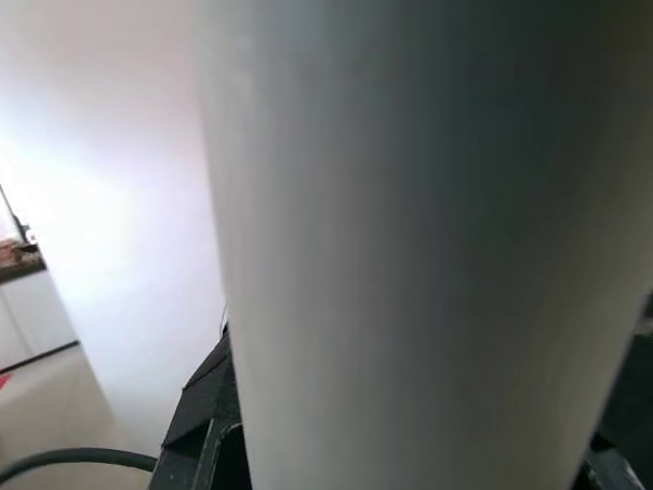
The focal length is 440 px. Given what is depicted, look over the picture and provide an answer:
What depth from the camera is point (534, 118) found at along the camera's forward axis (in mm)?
40

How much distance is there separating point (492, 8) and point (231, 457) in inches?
2.52

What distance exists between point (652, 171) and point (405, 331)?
31 millimetres

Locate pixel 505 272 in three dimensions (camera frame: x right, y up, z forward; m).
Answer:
(0.019, -0.003, 0.046)

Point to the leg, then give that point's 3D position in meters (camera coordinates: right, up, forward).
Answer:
(431, 243), at (0.011, 0.000, 0.044)

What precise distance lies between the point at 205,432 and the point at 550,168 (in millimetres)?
58

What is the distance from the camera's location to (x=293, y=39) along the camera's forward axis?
0.138ft

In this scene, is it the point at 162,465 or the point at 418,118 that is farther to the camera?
the point at 162,465

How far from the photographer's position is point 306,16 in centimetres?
4.1

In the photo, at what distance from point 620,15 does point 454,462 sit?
5.3 centimetres

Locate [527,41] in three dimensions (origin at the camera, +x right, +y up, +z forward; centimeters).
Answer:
(1.8, 1.8, 3.8)

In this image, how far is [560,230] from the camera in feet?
0.149

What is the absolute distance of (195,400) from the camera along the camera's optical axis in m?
0.073

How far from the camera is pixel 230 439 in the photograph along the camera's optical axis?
0.064 meters

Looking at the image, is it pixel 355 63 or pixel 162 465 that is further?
pixel 162 465

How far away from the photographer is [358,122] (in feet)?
0.135

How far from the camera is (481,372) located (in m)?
0.051
